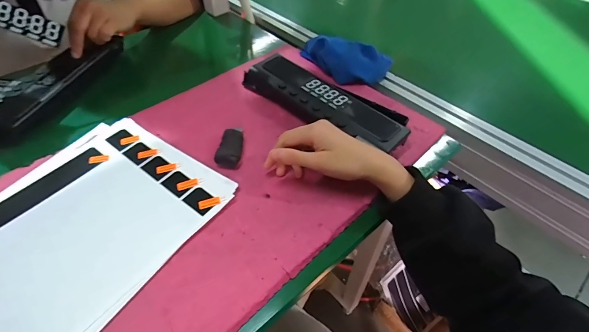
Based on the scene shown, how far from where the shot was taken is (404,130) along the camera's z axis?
40.1cm

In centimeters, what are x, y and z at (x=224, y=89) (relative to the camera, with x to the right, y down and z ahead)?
(-10.7, -11.6, 48.6)

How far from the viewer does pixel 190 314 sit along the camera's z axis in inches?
11.15

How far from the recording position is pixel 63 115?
1.540 ft

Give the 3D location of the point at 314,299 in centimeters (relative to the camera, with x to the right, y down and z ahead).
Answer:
(6.2, 42.4, 101.4)

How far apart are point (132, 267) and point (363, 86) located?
393 millimetres

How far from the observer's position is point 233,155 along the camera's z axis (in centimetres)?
38.7

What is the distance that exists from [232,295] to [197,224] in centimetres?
8.4

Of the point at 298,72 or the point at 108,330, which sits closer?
the point at 108,330

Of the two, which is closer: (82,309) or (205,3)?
(82,309)

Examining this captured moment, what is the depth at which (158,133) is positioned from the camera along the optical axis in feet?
1.419

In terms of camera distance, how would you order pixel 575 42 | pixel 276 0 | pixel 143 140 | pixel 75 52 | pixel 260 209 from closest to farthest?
1. pixel 260 209
2. pixel 143 140
3. pixel 75 52
4. pixel 575 42
5. pixel 276 0

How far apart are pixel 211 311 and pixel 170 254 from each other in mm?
72

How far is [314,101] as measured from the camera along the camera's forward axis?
437 mm

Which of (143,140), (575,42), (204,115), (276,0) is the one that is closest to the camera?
(143,140)

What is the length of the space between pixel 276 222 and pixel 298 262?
5.1 cm

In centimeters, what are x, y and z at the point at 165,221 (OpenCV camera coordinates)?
(-13.7, 5.9, 34.0)

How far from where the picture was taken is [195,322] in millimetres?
280

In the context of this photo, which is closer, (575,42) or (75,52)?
(75,52)

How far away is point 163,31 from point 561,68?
82.2cm

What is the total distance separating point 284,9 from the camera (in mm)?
1968

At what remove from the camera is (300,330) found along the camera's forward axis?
496mm

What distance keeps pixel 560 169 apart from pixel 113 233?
1.749 ft
